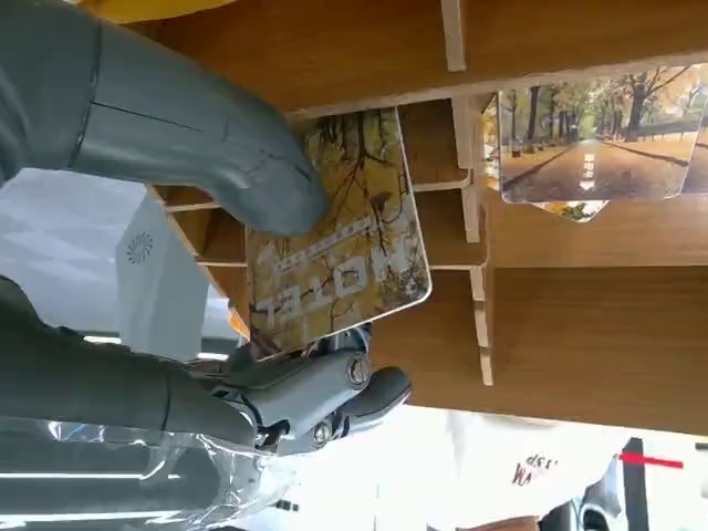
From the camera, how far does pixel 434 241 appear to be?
15.0 centimetres

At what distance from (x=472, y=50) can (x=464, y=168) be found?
29 mm

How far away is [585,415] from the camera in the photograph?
0.184m

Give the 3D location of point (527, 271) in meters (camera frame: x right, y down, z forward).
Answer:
(0.075, 0.003, 0.217)

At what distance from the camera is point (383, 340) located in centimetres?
23.4

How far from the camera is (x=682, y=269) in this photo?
0.636 ft

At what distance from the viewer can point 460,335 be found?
0.715 feet

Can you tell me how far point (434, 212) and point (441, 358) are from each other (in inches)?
3.41

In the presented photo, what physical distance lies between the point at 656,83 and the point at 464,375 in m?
0.127

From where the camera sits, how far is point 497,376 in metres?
0.203

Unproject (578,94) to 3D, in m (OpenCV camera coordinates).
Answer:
(0.064, -0.049, 0.144)

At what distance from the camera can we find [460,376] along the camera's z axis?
8.28 inches

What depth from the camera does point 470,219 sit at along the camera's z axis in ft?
0.444

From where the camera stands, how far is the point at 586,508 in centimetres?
149.4

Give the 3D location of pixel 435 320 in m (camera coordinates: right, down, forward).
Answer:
(0.037, 0.025, 0.226)
